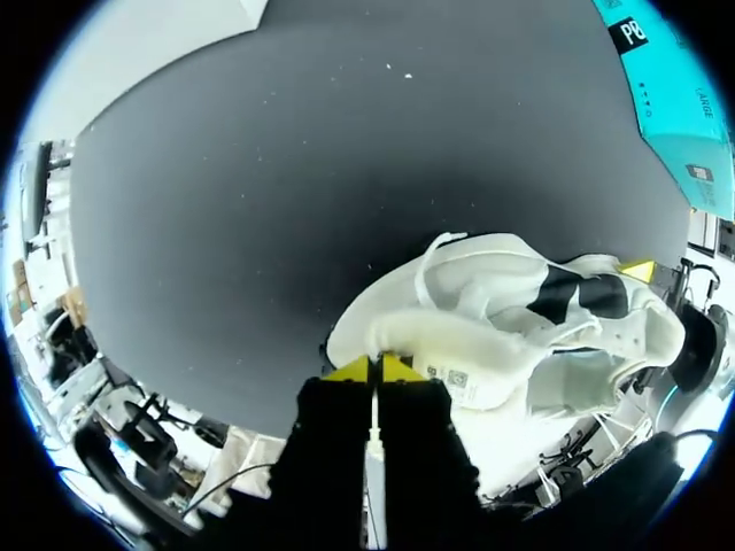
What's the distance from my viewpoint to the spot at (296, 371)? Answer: The camera sees the spot at (296, 371) at a depth of 18.4 cm.
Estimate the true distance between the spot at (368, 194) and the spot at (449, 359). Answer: Measured point to point, the spot at (368, 194) and the spot at (449, 359) are 10.3 cm apart.
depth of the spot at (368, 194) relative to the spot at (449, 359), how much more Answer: Depth-wise, the spot at (368, 194) exceeds the spot at (449, 359) by 4.1 cm.
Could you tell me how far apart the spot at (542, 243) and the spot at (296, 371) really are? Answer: The spot at (542, 243) and the spot at (296, 371) are 22.4 cm apart.
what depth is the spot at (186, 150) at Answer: Looking through the camera, the spot at (186, 150) is about 12.6 cm away.
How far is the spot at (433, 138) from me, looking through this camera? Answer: In this image, the depth of the spot at (433, 138) is roughly 13.2 cm.
